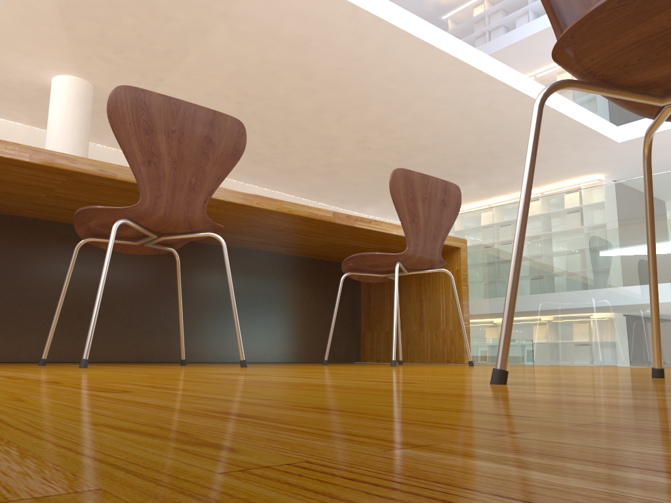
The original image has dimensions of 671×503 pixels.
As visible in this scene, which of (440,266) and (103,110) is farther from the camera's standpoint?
(103,110)

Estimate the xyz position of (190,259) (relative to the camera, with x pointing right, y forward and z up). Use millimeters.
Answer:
(-672, 2692, -38)

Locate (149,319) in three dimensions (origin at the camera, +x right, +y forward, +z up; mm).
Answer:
(-809, 2531, -298)

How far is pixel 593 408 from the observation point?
1.06 feet

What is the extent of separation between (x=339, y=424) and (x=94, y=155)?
28.2 ft

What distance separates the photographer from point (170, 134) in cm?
149

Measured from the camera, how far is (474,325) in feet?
9.36

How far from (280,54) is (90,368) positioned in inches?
203

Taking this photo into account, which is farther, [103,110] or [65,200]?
[103,110]

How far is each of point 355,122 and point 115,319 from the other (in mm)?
5412

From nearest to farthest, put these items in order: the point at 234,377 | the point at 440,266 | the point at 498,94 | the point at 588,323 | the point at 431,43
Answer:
the point at 234,377 → the point at 440,266 → the point at 588,323 → the point at 431,43 → the point at 498,94

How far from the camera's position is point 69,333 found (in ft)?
7.59

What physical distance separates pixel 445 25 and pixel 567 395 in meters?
13.5

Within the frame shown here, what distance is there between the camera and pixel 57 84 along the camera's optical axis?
6.24 meters

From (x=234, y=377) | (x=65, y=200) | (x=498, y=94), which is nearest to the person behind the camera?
(x=234, y=377)

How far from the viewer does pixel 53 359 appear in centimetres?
226

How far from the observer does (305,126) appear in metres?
7.50

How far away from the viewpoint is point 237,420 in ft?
0.81

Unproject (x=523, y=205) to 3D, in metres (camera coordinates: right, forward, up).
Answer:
(0.21, 0.66, 0.05)

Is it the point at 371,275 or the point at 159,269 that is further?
the point at 159,269

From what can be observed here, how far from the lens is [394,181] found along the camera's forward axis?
2032mm

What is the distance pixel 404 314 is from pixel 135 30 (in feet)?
13.4

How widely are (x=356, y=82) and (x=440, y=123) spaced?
4.55ft
